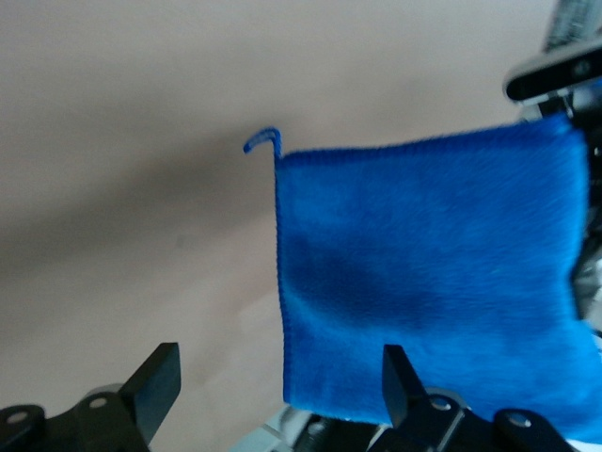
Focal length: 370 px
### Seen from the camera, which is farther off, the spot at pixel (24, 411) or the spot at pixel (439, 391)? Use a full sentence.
Measured from the camera, the farther of the spot at pixel (24, 411) and the spot at pixel (439, 391) is the spot at pixel (439, 391).

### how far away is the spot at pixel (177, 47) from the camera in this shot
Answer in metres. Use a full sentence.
Measured from the camera, the spot at pixel (177, 47) is 0.413 m away.

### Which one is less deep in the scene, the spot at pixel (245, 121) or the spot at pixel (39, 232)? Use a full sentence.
Out of the spot at pixel (245, 121) and the spot at pixel (39, 232), closest to the camera is the spot at pixel (39, 232).

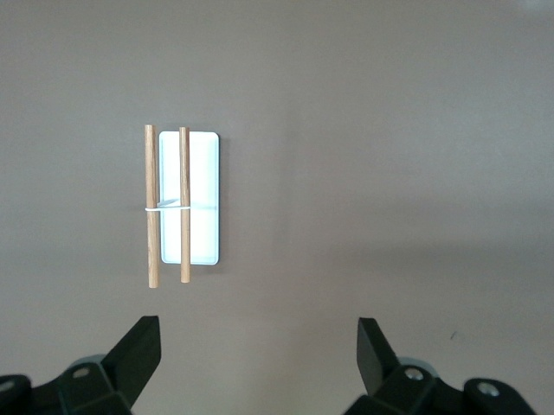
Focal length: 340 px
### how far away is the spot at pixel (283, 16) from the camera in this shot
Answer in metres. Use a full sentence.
Measured from the camera, the spot at pixel (283, 16) is 0.573 m away.

